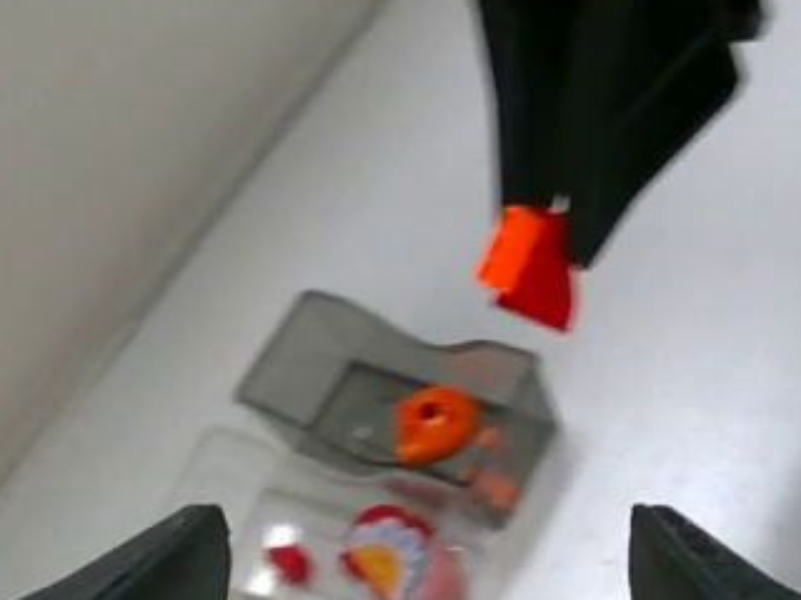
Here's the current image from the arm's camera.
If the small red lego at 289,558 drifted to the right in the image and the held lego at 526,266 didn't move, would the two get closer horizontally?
Yes.

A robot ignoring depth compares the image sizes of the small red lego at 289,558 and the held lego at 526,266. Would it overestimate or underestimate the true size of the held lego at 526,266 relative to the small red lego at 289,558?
Overestimate.

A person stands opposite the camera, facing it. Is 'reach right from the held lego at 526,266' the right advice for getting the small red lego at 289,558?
Yes.

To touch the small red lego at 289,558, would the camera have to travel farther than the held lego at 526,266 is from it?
Yes.

